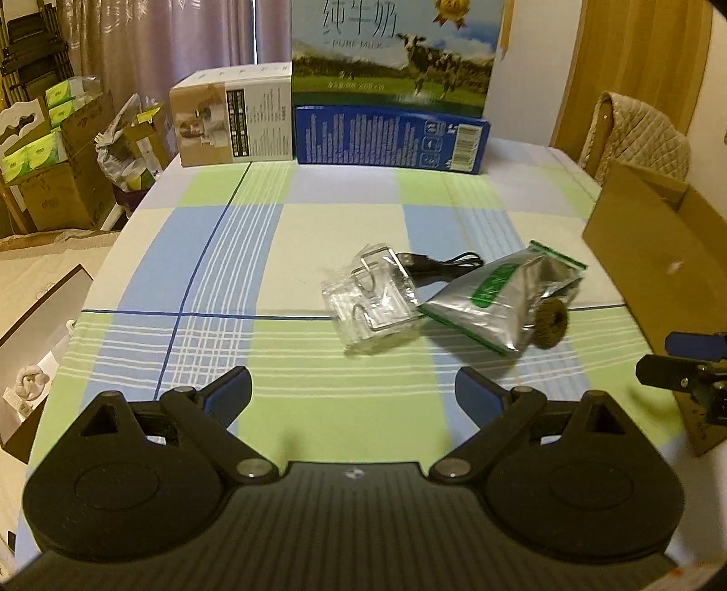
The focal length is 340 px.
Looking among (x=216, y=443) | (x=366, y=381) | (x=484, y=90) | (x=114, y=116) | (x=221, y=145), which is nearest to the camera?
(x=216, y=443)

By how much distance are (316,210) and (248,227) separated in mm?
83

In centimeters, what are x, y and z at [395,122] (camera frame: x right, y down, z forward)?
(5.6, -23.1, 42.9)

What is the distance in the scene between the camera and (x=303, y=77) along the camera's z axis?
38.1 centimetres

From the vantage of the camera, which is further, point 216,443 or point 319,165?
point 319,165

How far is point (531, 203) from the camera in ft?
1.458

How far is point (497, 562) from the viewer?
3.5 centimetres

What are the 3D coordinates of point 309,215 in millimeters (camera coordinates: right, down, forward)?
(-53, -85, 386)

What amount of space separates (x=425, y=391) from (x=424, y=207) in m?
0.249

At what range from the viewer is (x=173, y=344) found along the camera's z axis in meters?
0.257

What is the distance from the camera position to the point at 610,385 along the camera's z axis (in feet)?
0.791

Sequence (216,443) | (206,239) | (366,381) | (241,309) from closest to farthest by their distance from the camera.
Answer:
(216,443), (366,381), (241,309), (206,239)

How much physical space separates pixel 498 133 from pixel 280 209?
838 millimetres

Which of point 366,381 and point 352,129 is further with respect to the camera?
point 352,129

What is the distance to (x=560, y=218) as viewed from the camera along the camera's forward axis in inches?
16.73

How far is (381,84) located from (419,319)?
1.056 ft

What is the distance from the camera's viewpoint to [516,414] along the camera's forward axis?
80mm

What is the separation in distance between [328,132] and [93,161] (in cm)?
89.0

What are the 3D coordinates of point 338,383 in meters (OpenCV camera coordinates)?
(-0.012, 0.071, 0.246)

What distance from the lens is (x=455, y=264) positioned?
1.035 ft

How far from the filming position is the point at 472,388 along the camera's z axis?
118 millimetres

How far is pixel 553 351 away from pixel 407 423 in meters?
0.157
